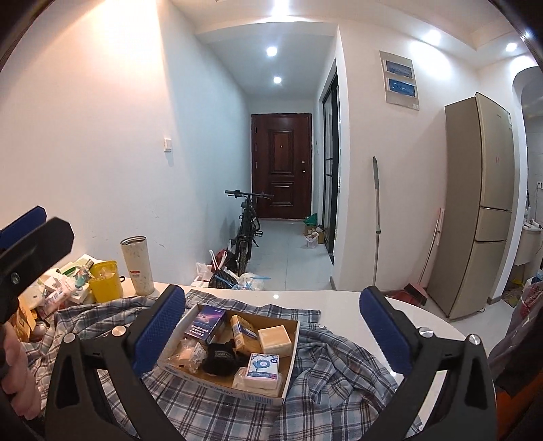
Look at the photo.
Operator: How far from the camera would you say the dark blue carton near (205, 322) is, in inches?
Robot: approx. 15 in
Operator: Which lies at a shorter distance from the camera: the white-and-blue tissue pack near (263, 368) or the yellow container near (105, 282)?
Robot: the white-and-blue tissue pack
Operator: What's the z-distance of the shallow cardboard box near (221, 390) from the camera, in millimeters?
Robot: approx. 253 mm
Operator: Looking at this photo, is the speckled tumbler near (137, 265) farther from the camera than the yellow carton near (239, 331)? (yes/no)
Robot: yes
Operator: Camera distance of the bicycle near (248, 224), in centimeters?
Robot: approx. 258 cm
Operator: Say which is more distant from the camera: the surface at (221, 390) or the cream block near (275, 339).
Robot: the cream block near (275, 339)
